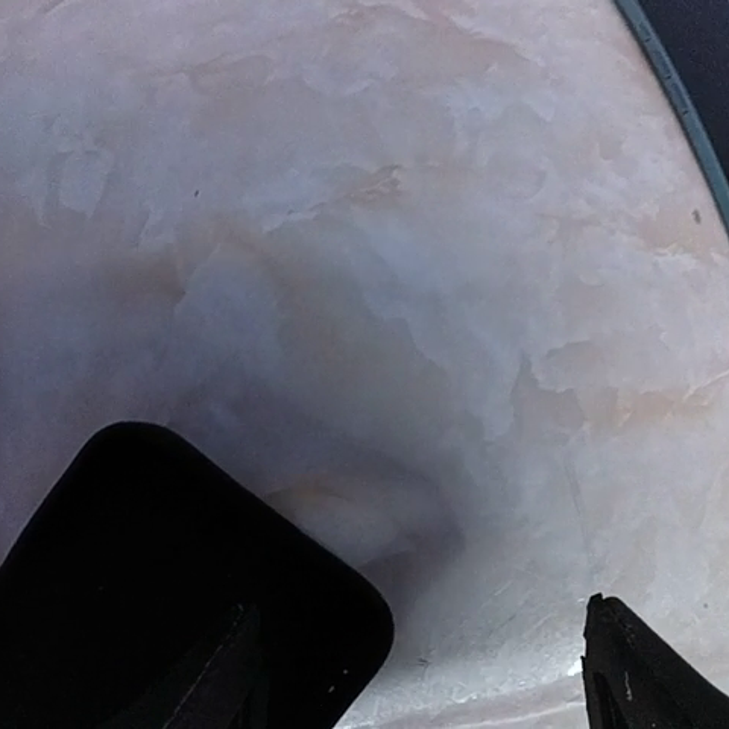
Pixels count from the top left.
Query: Relative to my gripper, is the case seen at [158, 593] on the left or the right? Tell me briefly.
Result: It's left for the case seen at [158, 593].
